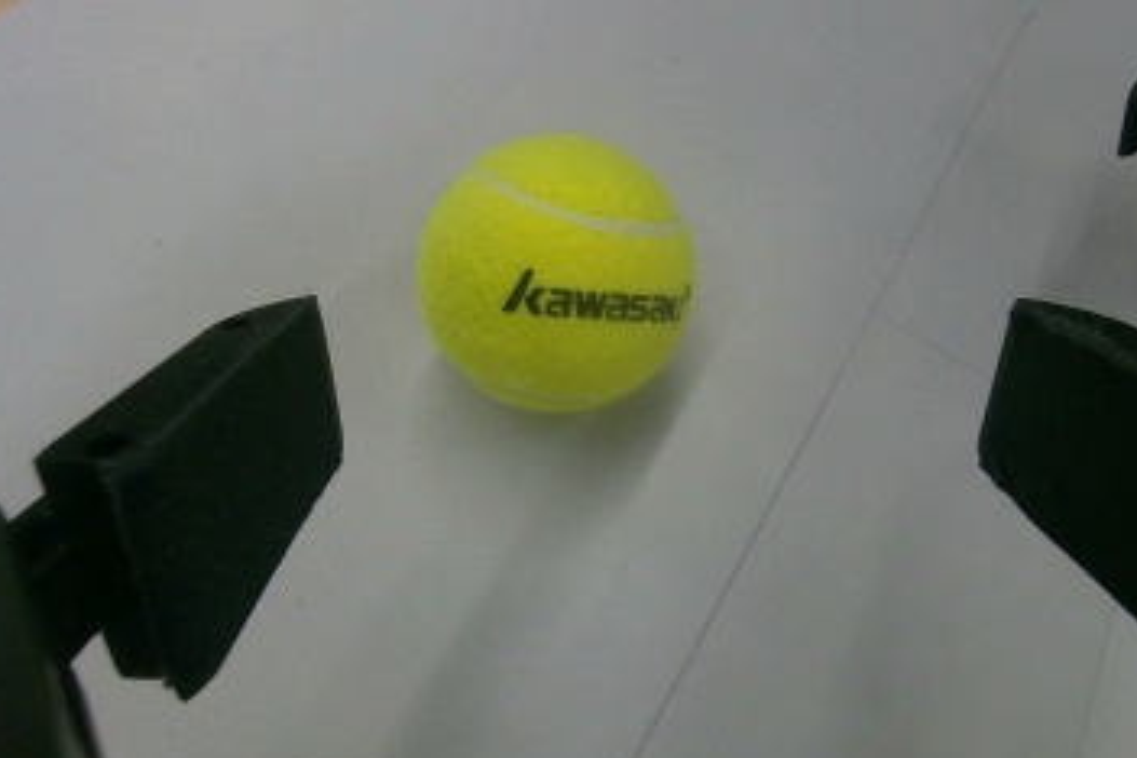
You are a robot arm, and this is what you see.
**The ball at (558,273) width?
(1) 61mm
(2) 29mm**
1

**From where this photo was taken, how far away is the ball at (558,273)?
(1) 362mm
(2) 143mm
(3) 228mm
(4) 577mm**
2

